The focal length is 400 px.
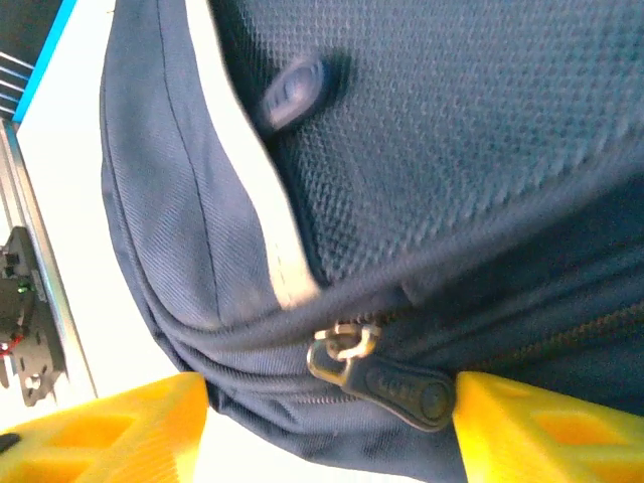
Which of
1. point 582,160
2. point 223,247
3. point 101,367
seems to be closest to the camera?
point 582,160

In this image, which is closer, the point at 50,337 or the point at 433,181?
the point at 433,181

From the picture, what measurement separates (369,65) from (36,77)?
0.620 meters

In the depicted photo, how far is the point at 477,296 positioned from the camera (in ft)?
0.253

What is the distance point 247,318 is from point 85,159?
38.5 cm

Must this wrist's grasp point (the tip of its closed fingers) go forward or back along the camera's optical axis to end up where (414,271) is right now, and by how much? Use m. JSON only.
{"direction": "back", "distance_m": 0.020}

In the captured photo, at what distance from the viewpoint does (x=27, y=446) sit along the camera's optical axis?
61mm

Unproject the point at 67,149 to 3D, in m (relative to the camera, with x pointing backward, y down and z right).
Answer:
(-0.415, -0.102, -0.272)

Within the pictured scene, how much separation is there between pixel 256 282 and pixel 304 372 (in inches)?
0.90

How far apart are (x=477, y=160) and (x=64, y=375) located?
41.7 centimetres

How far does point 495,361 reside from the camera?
0.262ft

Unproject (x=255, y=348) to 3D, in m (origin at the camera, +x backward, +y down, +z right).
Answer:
(-0.089, 0.023, -0.016)

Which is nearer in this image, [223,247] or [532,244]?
[532,244]

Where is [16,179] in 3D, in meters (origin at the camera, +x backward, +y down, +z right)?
(-0.492, -0.083, -0.388)

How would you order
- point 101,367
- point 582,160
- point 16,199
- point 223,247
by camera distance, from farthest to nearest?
1. point 16,199
2. point 101,367
3. point 223,247
4. point 582,160

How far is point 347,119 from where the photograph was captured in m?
0.087

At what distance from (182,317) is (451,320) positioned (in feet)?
0.212

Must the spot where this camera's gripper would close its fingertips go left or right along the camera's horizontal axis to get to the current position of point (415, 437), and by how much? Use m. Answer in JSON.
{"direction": "right", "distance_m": 0.020}

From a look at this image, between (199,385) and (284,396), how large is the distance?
0.019m

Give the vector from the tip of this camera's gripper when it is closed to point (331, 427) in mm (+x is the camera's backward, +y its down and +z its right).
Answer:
(-2, 9, 1)

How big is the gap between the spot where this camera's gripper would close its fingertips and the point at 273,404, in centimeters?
1.6

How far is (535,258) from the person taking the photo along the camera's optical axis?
7.3cm

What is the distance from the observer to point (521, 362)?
81 millimetres

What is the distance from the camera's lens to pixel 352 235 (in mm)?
78

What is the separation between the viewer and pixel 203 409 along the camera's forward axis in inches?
3.57

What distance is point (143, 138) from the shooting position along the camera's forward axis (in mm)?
123

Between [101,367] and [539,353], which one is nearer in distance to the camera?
[539,353]
